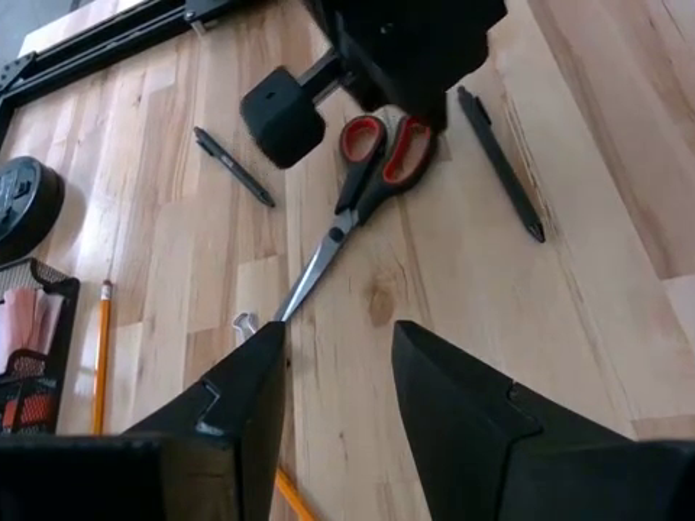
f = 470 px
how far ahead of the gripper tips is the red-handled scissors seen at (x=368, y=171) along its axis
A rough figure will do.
Estimated 265 mm.

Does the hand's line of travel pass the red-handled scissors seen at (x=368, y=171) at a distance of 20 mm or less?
No

